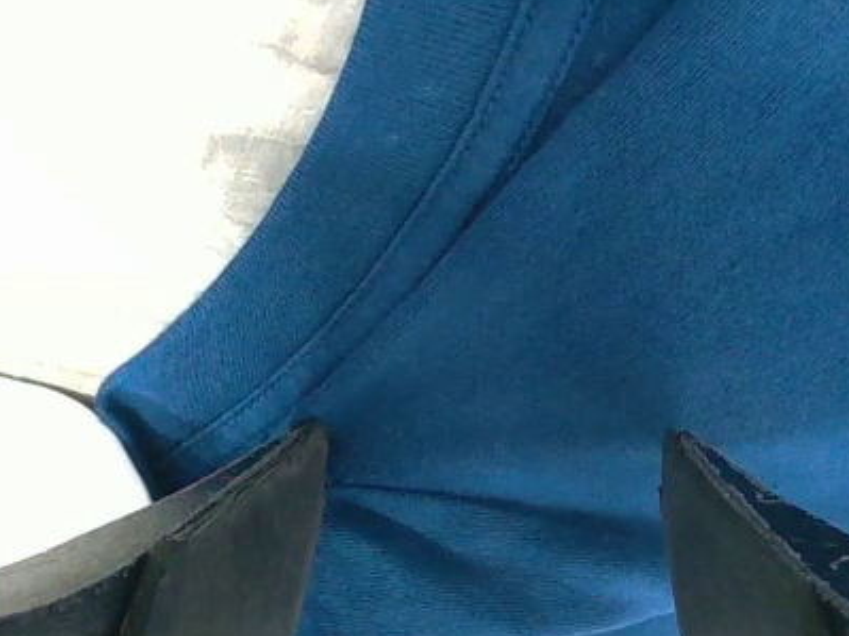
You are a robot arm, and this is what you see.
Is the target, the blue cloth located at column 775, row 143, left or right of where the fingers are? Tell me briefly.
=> The blue cloth? right.
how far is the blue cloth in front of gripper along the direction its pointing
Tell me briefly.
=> Estimated 1.8 centimetres.
